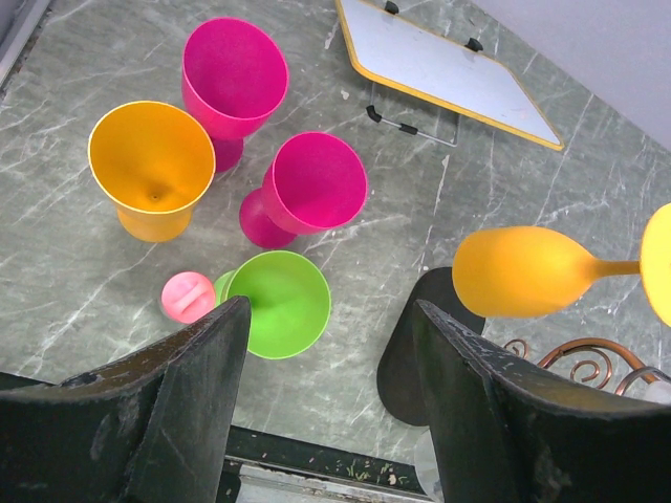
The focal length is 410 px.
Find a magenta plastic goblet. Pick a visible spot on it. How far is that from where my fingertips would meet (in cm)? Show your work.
Where the fingertips would meet: pixel (337, 306), depth: about 14.9 cm
Magenta plastic goblet: pixel (236, 73), depth: about 37.4 cm
Ahead = object depth - fingertip depth = 37.4 - 14.9 = 22.5 cm
Right of the fingertips: about -9.1 cm
Down from the fingertips: about -18.4 cm
Total distance = sqrt(ahead^2 + right^2 + down^2) = sqrt(22.5^2 + (-9.1)^2 + (-18.4)^2) = 30.5 cm
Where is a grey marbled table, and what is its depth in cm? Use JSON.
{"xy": [94, 263], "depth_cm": 41.1}
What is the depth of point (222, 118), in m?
0.32
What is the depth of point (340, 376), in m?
0.50
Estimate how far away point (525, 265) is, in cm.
31.3
